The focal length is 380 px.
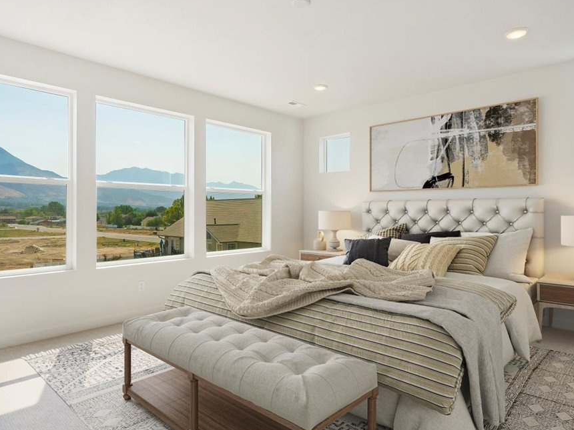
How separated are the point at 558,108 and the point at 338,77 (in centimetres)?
216

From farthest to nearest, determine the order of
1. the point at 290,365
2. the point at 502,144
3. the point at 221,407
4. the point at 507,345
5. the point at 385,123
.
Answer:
the point at 385,123
the point at 502,144
the point at 507,345
the point at 221,407
the point at 290,365

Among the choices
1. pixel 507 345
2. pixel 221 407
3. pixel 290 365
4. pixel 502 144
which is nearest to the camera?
pixel 290 365

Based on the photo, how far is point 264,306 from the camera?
222 cm

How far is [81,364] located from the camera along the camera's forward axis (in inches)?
110

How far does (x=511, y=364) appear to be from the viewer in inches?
113

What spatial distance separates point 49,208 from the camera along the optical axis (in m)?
3.52

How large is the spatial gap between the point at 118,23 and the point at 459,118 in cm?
358

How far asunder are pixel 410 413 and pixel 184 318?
1373mm

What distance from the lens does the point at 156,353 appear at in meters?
2.05

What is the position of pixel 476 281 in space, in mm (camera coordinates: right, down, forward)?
(1543, 537, 3114)

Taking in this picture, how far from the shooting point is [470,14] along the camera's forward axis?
9.16 feet

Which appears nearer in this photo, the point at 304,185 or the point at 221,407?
the point at 221,407

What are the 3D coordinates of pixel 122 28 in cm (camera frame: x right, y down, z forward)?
(-131, -149, 298)

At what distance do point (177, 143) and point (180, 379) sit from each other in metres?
2.93

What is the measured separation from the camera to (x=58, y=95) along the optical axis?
3.58m

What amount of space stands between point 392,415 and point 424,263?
1.56 meters

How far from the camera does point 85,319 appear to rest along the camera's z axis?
361 centimetres

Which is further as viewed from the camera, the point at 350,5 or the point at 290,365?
the point at 350,5

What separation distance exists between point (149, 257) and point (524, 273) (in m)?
3.88

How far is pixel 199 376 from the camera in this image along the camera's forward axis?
5.80 ft

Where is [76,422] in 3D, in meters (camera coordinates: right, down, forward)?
(-1.16, 1.14, 2.04)

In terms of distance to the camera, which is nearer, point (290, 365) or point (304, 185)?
point (290, 365)
